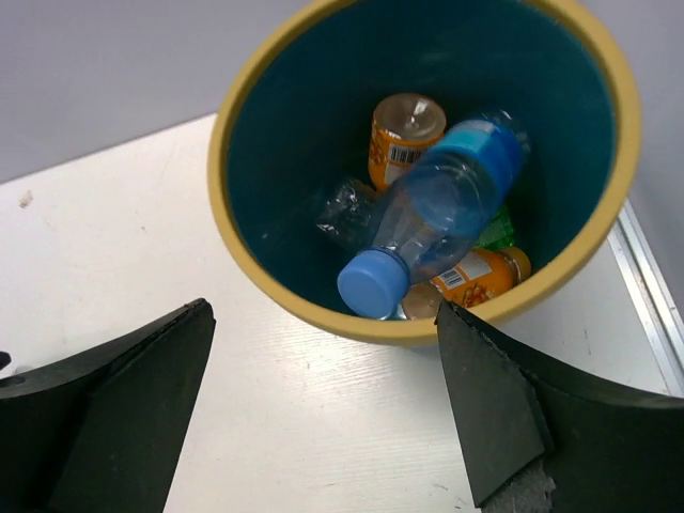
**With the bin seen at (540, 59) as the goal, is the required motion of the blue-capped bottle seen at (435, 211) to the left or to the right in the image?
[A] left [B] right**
[B]

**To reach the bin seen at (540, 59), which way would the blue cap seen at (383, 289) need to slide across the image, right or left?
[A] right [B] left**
[A]

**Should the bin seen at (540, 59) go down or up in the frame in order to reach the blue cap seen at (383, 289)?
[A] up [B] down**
[B]

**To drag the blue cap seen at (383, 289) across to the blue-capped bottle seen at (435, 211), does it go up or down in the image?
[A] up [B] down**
[A]

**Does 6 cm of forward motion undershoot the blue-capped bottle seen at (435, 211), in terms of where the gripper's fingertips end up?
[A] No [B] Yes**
[B]

